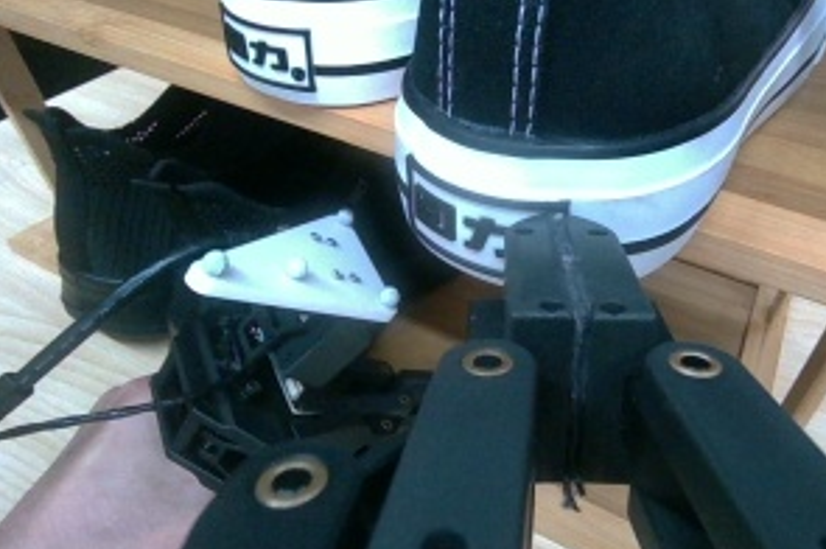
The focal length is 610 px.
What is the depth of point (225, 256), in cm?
16.7
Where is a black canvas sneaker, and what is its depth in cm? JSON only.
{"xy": [625, 26], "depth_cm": 13.2}
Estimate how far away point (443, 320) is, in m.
0.365
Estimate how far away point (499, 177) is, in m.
0.138
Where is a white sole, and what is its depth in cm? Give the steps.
Location: (320, 51)
Opposite edges: (315, 105), (320, 1)
Size in pixels = √((320 - 315)² + (105 - 1)²) = 104 px
Actual size ≈ 3.0 cm
Depth = focal length · actual size / size in pixels = 610 · 3.0 / 104 = 17.6 cm
